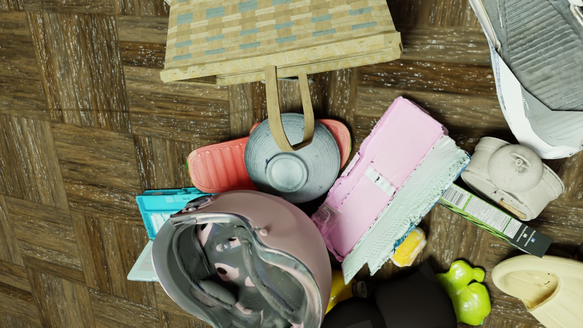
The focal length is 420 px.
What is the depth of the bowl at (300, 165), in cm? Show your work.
Edge pixels: (243, 157), (340, 157)
True size across the line of sight ≈ 13.1 cm
Apparent size = 340 - 243 = 97 px
Depth = focal length × true size / apparent size = 420 × 13.1 / 97 = 56.7 cm
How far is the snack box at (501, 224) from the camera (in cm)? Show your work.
Edge pixels: (444, 192), (546, 252)
True size across the line of sight ≈ 14.9 cm
Apparent size = √((546 - 444)² + (252 - 192)²) = 118 px
Depth = focal length × true size / apparent size = 420 × 14.9 / 118 = 53.0 cm
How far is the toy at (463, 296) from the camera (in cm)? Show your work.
Edge pixels: (453, 262), (482, 323)
True size across the line of sight ≈ 9.9 cm
Apparent size = √((482 - 453)² + (323 - 262)²) = 68 px
Depth = focal length × true size / apparent size = 420 × 9.9 / 68 = 61.1 cm
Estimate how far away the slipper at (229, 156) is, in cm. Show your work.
Edge pixels: (189, 176), (351, 140)
True size across the line of sight ≈ 24.8 cm
Apparent size = √((351 - 189)² + (176 - 140)²) = 166 px
Depth = focal length × true size / apparent size = 420 × 24.8 / 166 = 62.7 cm
